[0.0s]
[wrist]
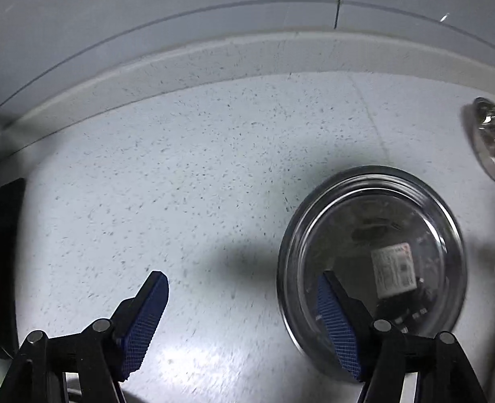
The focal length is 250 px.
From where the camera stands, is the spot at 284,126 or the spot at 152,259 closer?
The spot at 152,259.
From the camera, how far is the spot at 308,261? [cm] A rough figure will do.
Around 19 cm.
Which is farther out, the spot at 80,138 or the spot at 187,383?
The spot at 80,138.
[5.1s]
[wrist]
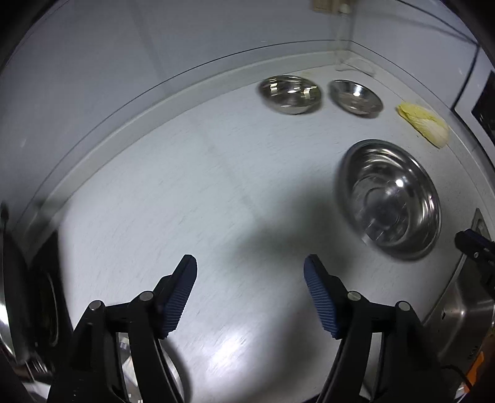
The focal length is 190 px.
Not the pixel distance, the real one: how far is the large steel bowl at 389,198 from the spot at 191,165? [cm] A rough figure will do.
Around 31 cm.
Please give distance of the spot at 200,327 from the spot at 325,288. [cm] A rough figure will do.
Around 19 cm.
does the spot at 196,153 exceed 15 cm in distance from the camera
Yes.
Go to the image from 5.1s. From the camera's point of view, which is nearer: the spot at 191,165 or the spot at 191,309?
The spot at 191,309.
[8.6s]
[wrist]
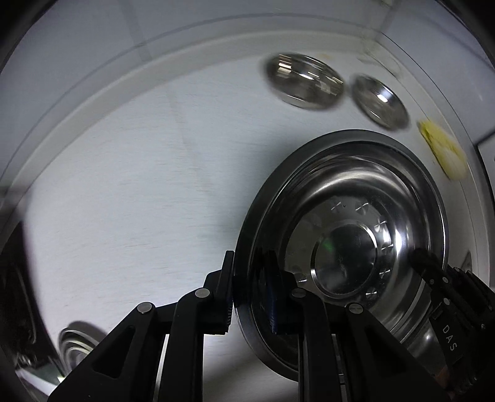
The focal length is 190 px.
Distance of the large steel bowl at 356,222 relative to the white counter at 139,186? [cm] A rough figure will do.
Around 24 cm.
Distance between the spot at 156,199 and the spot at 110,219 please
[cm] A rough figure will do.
Around 8 cm.
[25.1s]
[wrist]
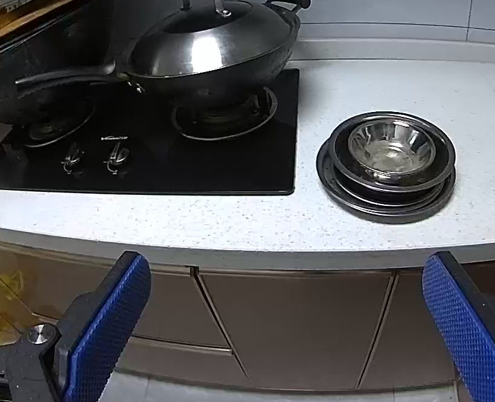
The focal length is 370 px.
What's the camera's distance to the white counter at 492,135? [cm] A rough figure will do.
Around 53 cm.
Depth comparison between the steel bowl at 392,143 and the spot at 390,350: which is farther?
The spot at 390,350.
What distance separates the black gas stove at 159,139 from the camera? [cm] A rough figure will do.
Around 63 cm.
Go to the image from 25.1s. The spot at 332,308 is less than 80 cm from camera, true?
Yes.
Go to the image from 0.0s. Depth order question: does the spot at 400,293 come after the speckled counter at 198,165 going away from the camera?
No.
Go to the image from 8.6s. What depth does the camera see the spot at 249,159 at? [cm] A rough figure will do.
Around 23 cm.
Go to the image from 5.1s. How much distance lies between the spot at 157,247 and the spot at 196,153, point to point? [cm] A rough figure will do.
Around 16 cm.
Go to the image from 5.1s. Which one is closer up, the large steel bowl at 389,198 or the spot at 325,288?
The spot at 325,288.
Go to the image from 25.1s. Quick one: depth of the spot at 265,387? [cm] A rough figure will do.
Around 91 cm.
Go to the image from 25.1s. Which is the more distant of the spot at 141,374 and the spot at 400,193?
The spot at 141,374.
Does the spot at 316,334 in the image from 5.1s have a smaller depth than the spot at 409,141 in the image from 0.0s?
Yes.
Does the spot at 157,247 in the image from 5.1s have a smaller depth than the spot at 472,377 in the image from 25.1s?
No.
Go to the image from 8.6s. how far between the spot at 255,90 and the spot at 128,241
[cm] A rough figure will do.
Around 28 cm.
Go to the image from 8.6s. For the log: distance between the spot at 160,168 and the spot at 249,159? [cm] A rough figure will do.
Around 11 cm.
